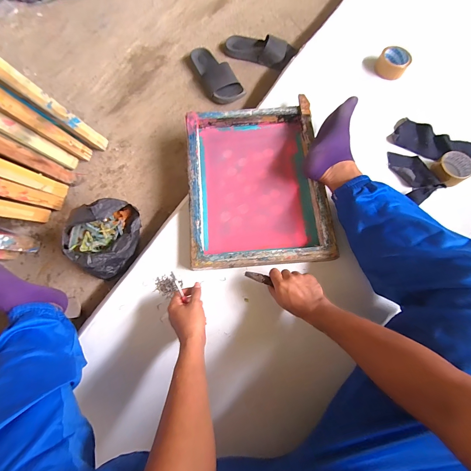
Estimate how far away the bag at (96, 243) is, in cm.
65.6
